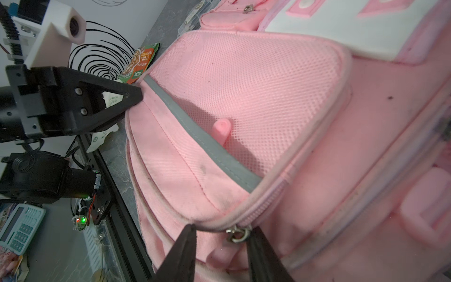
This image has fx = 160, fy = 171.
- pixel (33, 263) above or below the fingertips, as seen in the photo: below
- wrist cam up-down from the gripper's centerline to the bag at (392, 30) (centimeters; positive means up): 10.0
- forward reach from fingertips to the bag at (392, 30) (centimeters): 4.8
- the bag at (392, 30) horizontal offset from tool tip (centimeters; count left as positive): -10.4
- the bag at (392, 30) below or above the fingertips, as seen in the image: above
